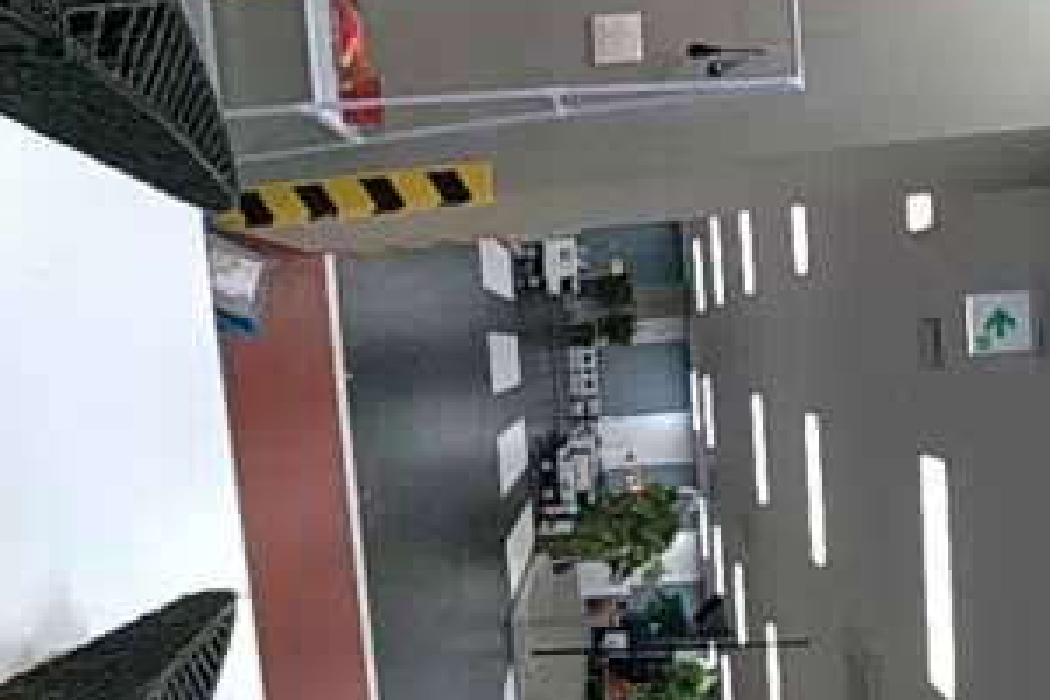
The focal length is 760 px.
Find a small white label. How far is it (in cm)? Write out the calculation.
Location: (999, 313)
Edges: (967, 323), (1034, 323)
Size in the image = 1034 - 967 = 67 px
Real size ≈ 23.7 cm
Distance = focal length · real size / size in the image = 760 · 23.7 / 67 = 268.8 cm
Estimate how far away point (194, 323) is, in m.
0.528
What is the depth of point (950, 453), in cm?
376.3
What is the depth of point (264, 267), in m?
2.064
